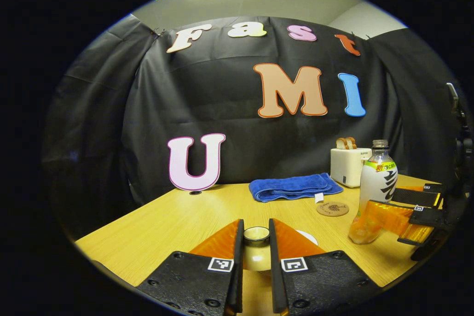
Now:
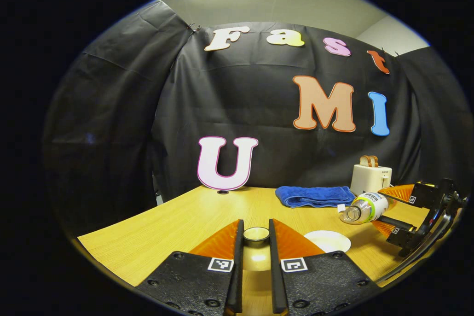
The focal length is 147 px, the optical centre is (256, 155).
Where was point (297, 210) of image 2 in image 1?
[270, 204]
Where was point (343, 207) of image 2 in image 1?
[321, 196]
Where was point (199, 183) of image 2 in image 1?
[172, 186]
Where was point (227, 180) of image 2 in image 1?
[198, 180]
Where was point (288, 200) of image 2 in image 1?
[259, 194]
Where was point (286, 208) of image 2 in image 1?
[258, 203]
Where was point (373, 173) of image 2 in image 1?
[352, 156]
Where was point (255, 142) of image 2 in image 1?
[222, 137]
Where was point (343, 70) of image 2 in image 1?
[308, 55]
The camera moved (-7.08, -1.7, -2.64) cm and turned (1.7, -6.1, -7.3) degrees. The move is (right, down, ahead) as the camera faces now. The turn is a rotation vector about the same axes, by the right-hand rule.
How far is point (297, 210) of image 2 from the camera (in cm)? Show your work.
Match in image 1: (270, 204)
Lens distortion: too large to triangulate
Depth: about 43.6 cm
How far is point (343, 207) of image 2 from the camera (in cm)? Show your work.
Match in image 1: (321, 196)
Lens distortion: too large to triangulate
Depth: about 41.0 cm
